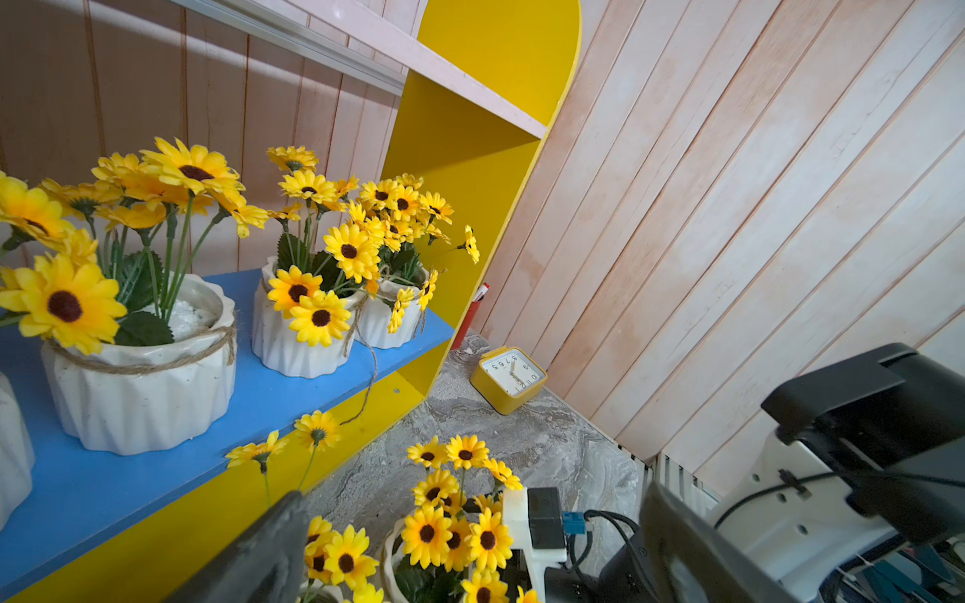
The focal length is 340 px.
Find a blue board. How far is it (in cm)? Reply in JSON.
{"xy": [95, 493], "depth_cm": 19.1}
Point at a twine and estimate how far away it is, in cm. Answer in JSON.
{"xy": [229, 331], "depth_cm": 22.3}
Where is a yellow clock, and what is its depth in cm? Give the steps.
Location: (507, 380)
Edge pixels: (484, 354), (529, 399)
Span in pixels = √((529 − 484)² + (399 − 354)²) = 64 px
Actual span ≈ 11.4 cm
Distance from the camera = focal length × actual span ÷ span in pixels = 340 × 11.4 ÷ 64 = 60.6 cm
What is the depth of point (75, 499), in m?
0.186
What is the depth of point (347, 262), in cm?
23.1
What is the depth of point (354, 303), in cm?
30.1
